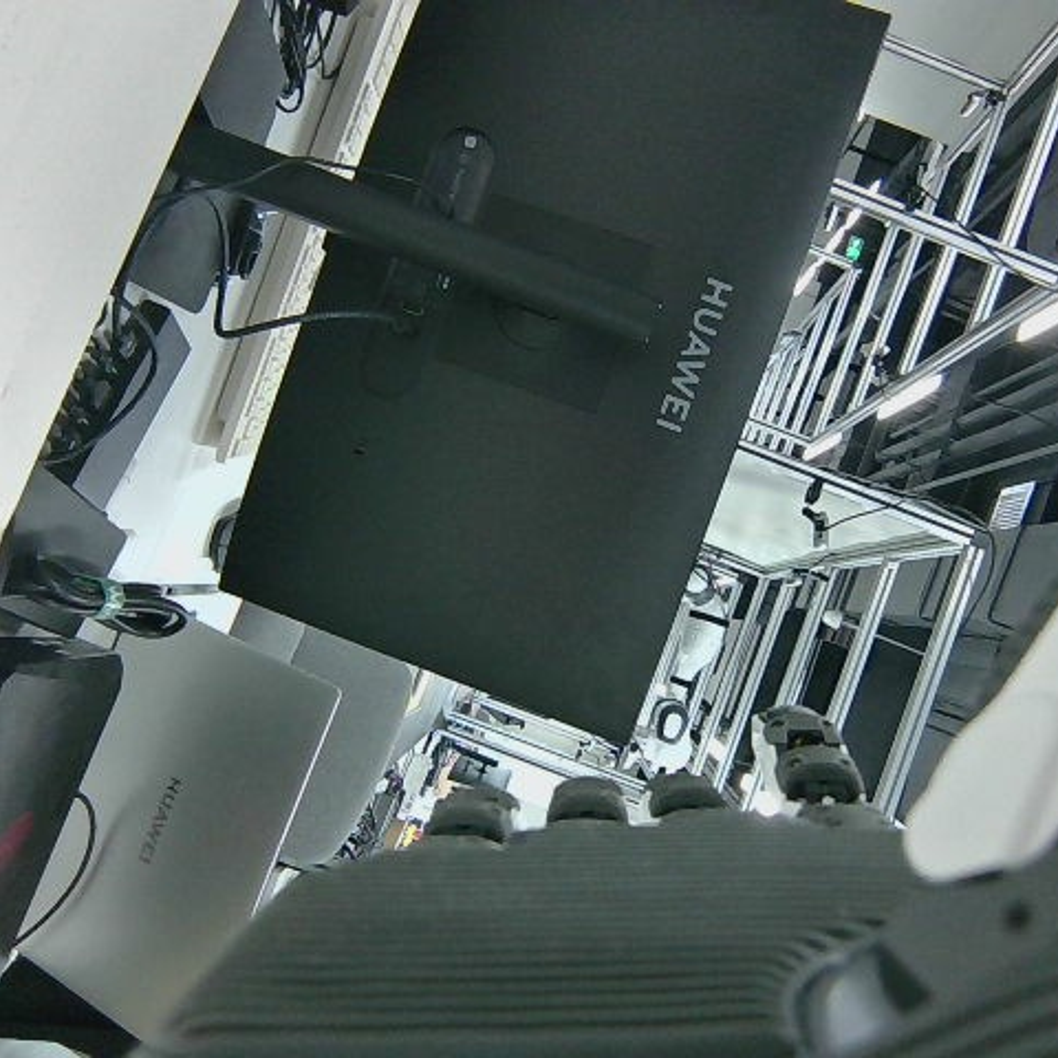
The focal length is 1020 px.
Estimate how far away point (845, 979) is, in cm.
7.5
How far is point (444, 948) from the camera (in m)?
0.083
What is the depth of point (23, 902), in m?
0.732
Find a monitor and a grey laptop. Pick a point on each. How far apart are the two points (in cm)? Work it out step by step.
Monitor: pixel (481, 494), depth ≈ 70.0 cm
Grey laptop: pixel (203, 761), depth ≈ 81.1 cm
Offset in the image plane ≈ 31.2 cm
Depth offset = 81.1 − 70.0 = 11.1 cm
Total distance = √(offset in the image plane² + depth offset²) = √(31.2² + 11.1²) = 33.1 cm
